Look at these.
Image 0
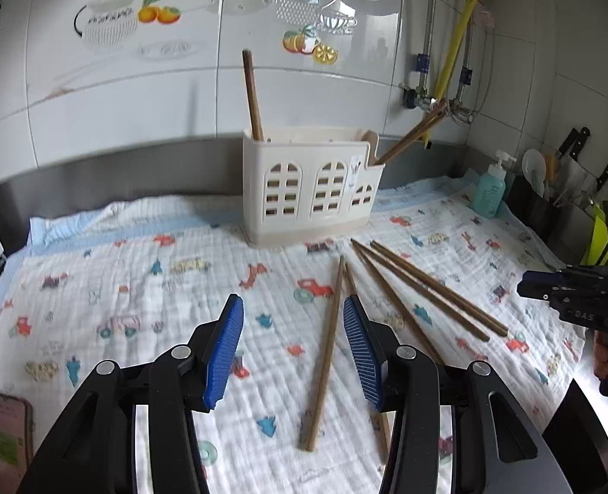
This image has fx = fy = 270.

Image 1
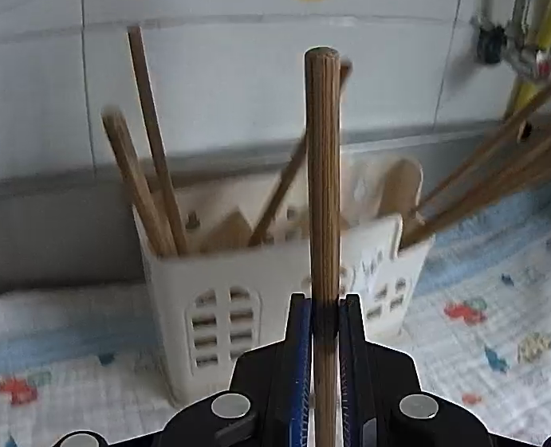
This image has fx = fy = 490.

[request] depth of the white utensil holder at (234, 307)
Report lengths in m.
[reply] roughly 0.277 meters
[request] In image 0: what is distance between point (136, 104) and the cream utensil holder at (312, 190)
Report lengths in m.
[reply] roughly 0.292 meters
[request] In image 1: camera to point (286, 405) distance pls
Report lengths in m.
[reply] roughly 0.079 meters
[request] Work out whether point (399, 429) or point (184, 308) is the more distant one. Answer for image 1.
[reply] point (184, 308)
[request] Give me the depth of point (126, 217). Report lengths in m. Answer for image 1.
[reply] roughly 0.376 meters
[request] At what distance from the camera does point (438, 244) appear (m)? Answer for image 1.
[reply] roughly 0.501 meters
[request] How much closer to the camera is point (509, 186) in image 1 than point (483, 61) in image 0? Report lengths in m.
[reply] 0.176 meters
